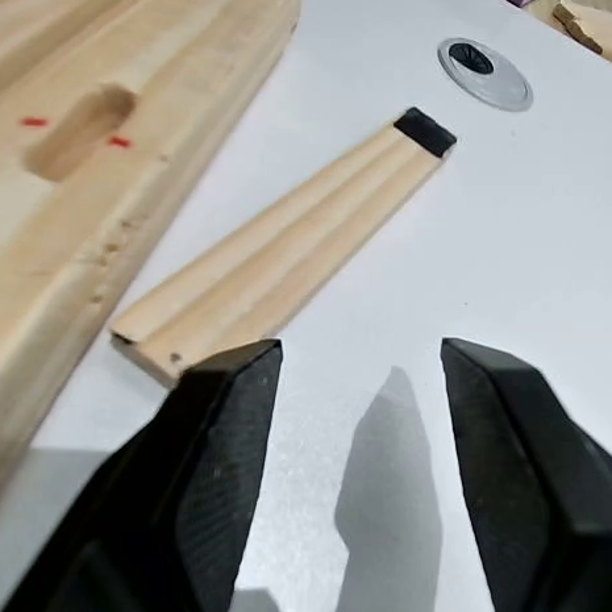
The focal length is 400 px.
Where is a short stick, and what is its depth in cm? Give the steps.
Location: (295, 248)
Edges: (266, 210), (320, 286)
Apparent span = sqrt((320 - 266)**2 + (286 - 210)**2) = 93 px
Actual span ~ 3.0 cm
Depth = focal length * actual span / apparent span = 400 * 3.0 / 93 = 12.9 cm
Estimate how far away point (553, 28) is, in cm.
30.7
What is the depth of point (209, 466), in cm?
6.1
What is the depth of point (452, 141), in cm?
17.0
